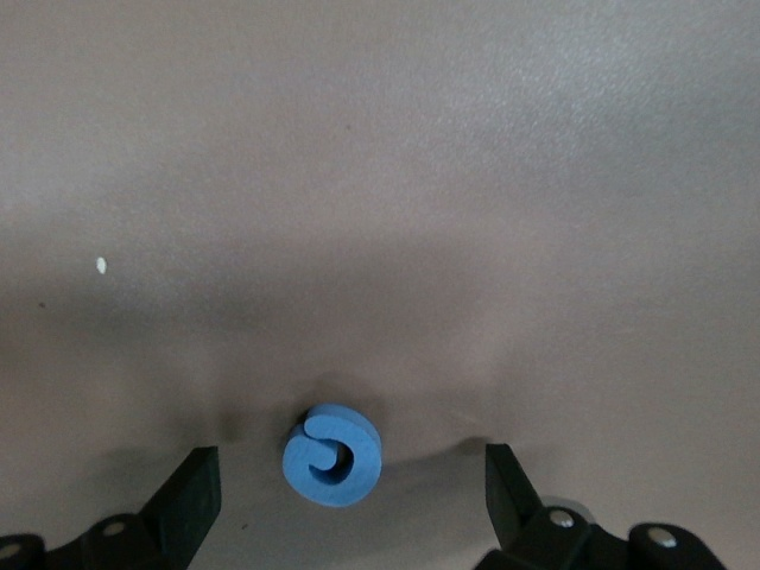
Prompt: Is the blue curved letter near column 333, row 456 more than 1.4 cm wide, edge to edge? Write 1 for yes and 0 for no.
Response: 1

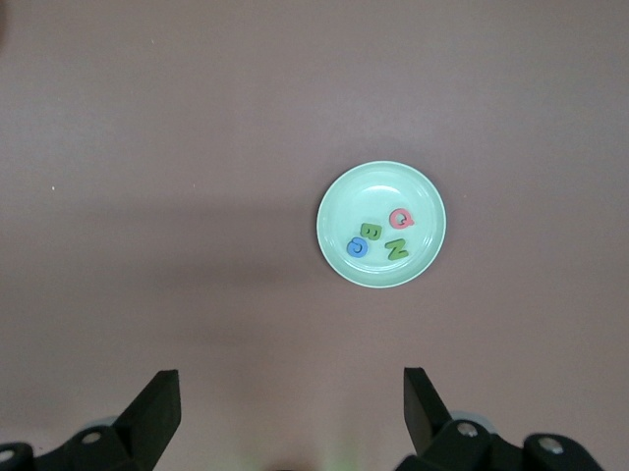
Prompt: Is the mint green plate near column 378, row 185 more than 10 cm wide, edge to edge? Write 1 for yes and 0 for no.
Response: 1

